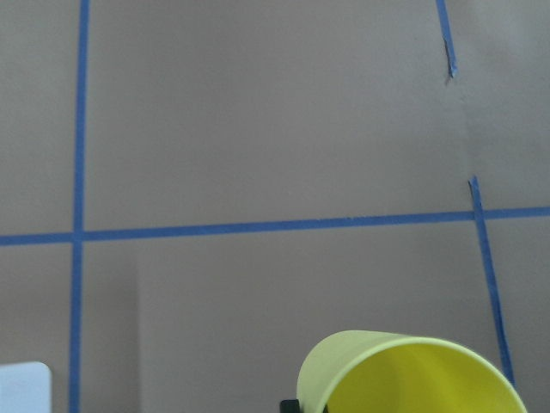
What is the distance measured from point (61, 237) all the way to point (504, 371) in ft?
1.451

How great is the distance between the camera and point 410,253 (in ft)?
1.308

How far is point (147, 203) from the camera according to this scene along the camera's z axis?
395 mm

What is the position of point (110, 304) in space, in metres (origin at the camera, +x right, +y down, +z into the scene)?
(-0.154, 0.089, 0.373)

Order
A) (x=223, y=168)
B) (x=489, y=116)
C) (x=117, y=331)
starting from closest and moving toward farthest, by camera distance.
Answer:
(x=117, y=331) → (x=223, y=168) → (x=489, y=116)

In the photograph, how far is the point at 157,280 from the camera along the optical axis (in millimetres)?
380

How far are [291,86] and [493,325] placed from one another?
316mm

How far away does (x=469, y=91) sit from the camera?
17.32 inches

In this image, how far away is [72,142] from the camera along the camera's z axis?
40.4 cm

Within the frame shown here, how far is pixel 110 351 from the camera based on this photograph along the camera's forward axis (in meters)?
0.364

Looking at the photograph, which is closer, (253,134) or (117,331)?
(117,331)

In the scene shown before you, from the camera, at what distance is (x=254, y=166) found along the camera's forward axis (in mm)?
409

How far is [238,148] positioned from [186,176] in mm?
61

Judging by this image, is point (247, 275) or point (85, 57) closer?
point (247, 275)

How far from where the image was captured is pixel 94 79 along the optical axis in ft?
1.376

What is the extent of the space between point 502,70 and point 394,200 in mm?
203

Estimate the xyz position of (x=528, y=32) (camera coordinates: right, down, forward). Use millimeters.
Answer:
(293, -204, 460)

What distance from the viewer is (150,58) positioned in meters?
0.428

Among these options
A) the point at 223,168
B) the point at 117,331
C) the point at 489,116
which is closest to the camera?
the point at 117,331

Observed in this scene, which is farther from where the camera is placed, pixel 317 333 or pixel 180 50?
pixel 180 50

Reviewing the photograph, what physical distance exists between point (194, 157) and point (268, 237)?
0.111 metres

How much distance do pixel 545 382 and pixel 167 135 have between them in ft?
1.448

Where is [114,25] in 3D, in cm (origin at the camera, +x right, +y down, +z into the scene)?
(-17.5, -19.9, 43.4)
